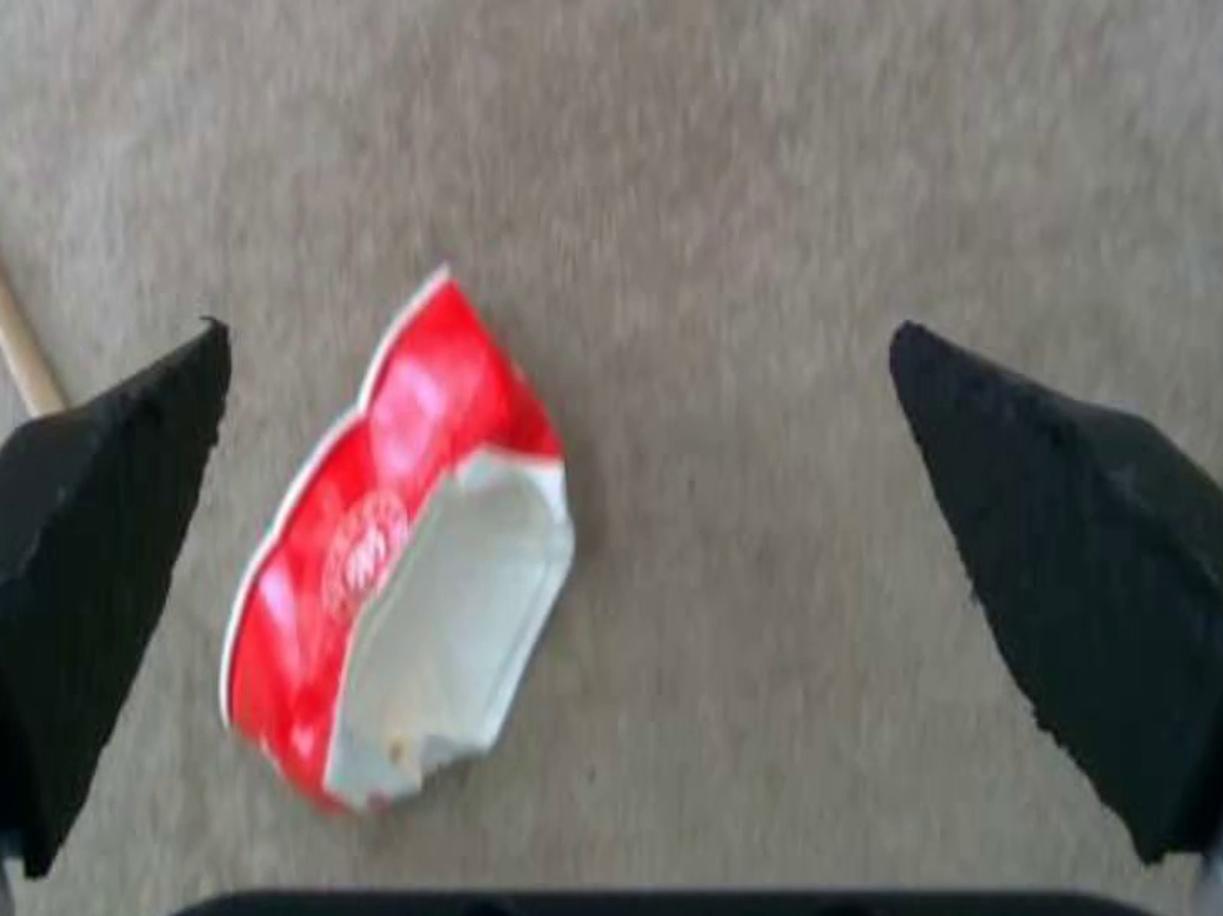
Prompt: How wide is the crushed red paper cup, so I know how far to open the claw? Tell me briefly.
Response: Approximately 11.2 centimetres.

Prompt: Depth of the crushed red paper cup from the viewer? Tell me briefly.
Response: 29.3 centimetres or so.

